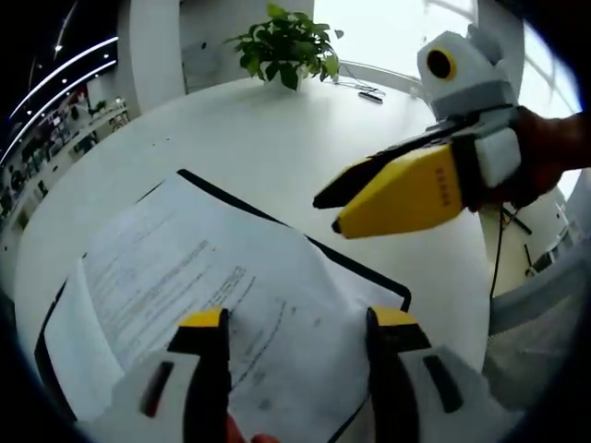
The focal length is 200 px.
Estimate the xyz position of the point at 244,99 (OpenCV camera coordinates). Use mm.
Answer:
(-174, -400, 528)

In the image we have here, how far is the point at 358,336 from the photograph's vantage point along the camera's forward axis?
10.6 cm

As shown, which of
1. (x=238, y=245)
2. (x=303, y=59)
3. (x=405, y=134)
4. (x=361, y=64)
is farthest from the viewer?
(x=361, y=64)

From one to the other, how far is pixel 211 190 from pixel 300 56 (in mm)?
494

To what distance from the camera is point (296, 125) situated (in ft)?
1.150

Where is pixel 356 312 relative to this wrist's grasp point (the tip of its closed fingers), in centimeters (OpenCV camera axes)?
(3.7, 0.4, 0.2)

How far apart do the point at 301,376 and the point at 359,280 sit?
3.27 inches

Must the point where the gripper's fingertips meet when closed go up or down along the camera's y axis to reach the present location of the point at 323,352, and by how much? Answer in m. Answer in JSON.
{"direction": "down", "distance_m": 0.023}

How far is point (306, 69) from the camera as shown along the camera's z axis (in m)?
0.530

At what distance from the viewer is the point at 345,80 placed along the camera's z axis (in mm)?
1016

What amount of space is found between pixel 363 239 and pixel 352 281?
5.0 centimetres

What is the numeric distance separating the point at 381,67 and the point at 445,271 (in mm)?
2246

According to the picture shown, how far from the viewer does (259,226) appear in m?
0.170

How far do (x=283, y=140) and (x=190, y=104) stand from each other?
0.543 metres

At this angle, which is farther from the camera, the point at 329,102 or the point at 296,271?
the point at 329,102

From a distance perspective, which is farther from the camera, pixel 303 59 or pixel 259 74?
pixel 259 74

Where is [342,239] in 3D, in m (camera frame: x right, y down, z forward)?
(0.041, 0.016, 0.174)

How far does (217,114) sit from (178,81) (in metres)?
2.524

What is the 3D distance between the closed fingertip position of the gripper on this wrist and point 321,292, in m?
0.021

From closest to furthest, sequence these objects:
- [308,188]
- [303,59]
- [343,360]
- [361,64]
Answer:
1. [343,360]
2. [308,188]
3. [303,59]
4. [361,64]

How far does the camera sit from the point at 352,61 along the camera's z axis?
151.5 centimetres

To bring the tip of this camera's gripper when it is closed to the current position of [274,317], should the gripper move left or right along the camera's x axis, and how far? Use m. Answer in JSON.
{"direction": "left", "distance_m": 0.019}

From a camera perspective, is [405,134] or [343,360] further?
[405,134]

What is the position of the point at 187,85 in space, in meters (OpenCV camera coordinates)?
(-1.894, -2.352, 2.339)

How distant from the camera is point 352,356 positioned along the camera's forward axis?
9.7 centimetres

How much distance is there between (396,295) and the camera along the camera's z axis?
13.1 centimetres

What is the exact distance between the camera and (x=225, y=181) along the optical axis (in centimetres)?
22.5
